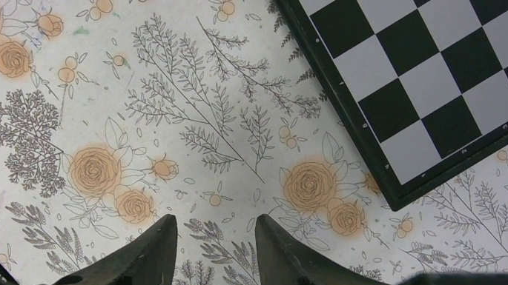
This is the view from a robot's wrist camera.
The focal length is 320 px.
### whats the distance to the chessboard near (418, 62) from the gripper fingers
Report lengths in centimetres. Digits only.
20.1

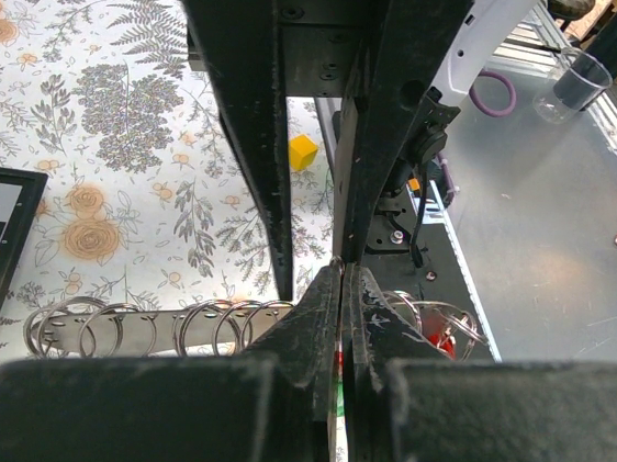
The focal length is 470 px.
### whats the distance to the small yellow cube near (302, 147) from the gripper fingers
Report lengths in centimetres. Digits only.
37.6

